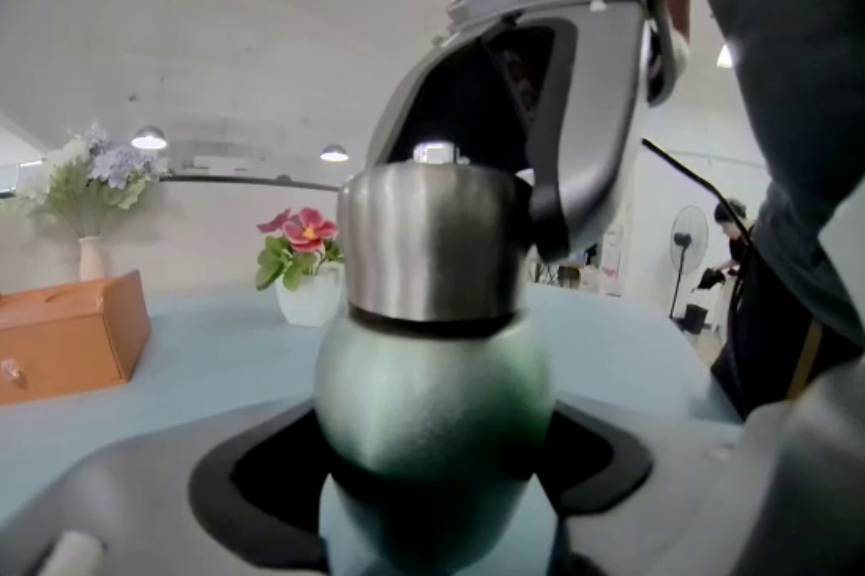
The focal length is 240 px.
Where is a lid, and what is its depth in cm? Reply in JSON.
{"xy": [431, 243], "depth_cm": 6.5}
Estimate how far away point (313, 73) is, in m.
2.77
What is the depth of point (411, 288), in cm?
6.9
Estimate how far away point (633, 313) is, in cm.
39.6
